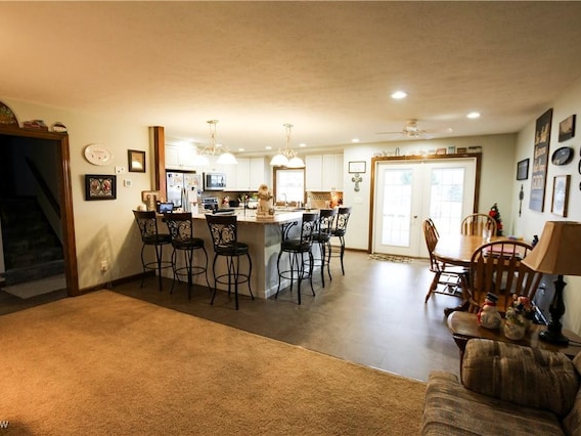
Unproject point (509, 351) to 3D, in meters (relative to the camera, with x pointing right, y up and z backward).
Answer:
(1.09, -0.66, -1.61)

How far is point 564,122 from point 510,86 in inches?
22.8

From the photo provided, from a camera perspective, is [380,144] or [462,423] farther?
[380,144]

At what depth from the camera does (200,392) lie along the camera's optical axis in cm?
219

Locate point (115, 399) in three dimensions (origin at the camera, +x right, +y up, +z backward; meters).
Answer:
(-1.20, -1.24, -2.10)

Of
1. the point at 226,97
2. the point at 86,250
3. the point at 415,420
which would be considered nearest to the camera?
the point at 415,420

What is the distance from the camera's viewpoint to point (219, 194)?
8.26m

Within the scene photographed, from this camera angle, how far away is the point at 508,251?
339 centimetres

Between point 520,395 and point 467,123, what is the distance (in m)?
4.19

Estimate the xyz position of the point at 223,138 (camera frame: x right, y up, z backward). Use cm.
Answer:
(-130, 152, -602)

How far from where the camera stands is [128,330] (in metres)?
3.12

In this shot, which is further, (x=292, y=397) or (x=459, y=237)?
(x=459, y=237)

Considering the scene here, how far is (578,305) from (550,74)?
188 centimetres

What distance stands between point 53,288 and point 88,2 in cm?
426

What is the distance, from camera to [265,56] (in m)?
2.29

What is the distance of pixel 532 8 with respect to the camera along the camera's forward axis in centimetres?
170

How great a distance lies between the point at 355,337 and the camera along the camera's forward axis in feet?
9.97

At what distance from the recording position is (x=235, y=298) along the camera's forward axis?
3812mm

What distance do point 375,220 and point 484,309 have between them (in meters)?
4.93

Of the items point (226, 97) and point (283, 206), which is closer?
point (226, 97)

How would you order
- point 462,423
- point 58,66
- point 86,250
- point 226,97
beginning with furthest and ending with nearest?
point 86,250 → point 226,97 → point 58,66 → point 462,423

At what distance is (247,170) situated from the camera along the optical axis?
8229 millimetres

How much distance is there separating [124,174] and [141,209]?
1.91 feet
